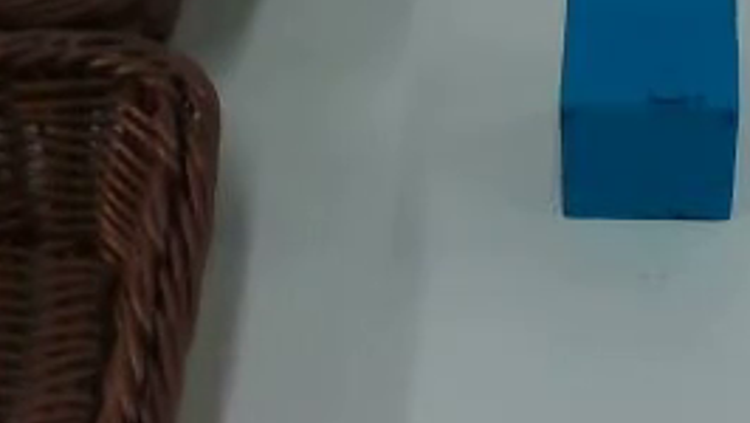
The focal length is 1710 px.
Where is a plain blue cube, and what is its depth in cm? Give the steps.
Pixel: (652, 88)
Opposite edges: (562, 102), (737, 102)
Apparent size = 737 - 562 = 175 px
Actual size ≈ 4.7 cm
Distance from the camera = focal length × actual size / apparent size = 1710 × 4.7 / 175 = 45.9 cm
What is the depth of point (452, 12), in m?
0.56
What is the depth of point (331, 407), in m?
0.46
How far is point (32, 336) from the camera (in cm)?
45.8
